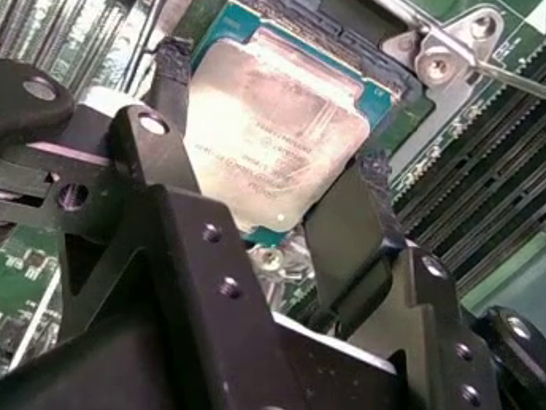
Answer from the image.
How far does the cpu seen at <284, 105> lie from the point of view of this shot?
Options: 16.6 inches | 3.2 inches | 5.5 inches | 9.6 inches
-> 5.5 inches
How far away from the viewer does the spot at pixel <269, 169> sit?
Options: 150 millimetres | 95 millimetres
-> 150 millimetres
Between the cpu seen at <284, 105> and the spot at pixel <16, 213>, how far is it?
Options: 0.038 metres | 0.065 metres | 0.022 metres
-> 0.065 metres
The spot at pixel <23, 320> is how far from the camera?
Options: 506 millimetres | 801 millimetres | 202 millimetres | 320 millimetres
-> 202 millimetres
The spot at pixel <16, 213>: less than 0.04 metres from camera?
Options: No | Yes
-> No
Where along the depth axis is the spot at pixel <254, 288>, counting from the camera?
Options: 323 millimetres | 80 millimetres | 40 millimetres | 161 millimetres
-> 80 millimetres
